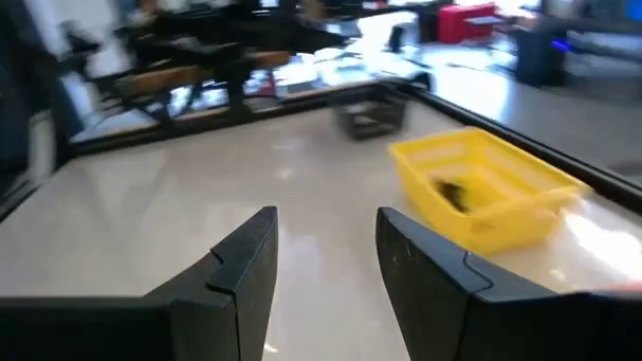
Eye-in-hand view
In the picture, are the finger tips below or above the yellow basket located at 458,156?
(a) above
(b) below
b
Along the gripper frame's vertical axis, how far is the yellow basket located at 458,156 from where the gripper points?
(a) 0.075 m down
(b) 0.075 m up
a
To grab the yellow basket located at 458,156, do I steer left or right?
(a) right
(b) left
a
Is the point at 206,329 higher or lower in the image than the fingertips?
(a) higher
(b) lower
b
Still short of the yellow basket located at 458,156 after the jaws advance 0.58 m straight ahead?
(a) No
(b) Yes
a
